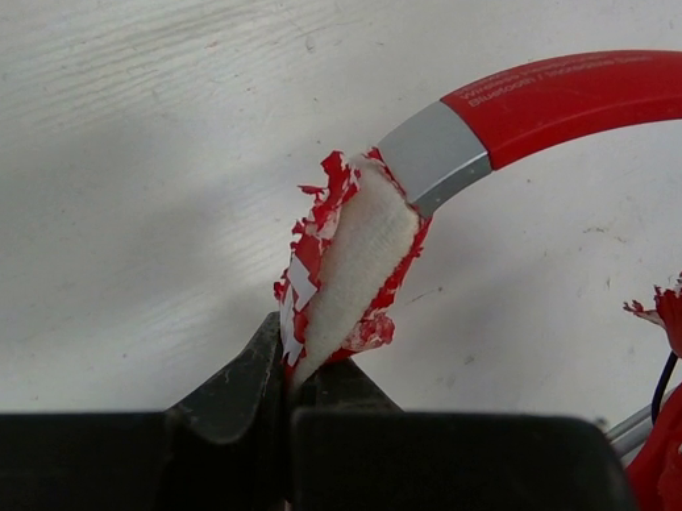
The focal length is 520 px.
Identify the one closer to the camera: pixel (260, 435) or pixel (495, 19). Pixel (260, 435).
So is pixel (398, 250) further from the camera than 14 cm, would you say? (Y/N) N.
Looking at this photo, what's the depth of the thin red headband at pixel (597, 91)? ~8.5 cm.
What's the camera depth reading for the short grey metal collar at pixel (435, 166)? ~8.4 cm.
Find the distance between pixel (79, 407) and the camera. ~21.4 cm.
